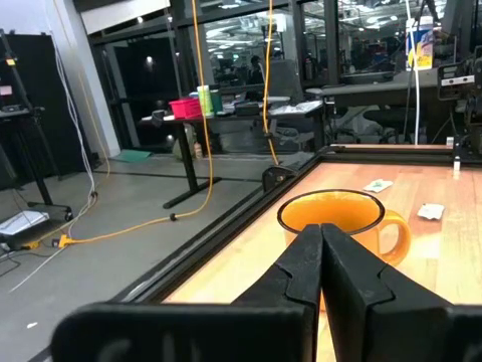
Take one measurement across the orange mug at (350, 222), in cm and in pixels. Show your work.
Actual size: about 15.1 cm
Edge pixels: (279, 208), (411, 235)
Size in pixels = sqrt((411 - 279)^2 + (235 - 208)^2) = 135 px
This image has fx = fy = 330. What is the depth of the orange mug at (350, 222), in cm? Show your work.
Depth = focal length * actual size / size in pixels = 330 * 15.1 / 135 = 36.9 cm
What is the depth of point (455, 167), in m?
0.681
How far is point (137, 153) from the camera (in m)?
4.977
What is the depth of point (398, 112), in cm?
127.1
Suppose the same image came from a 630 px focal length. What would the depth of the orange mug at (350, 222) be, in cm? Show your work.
Depth = focal length * actual size / size in pixels = 630 * 15.1 / 135 = 70.5 cm
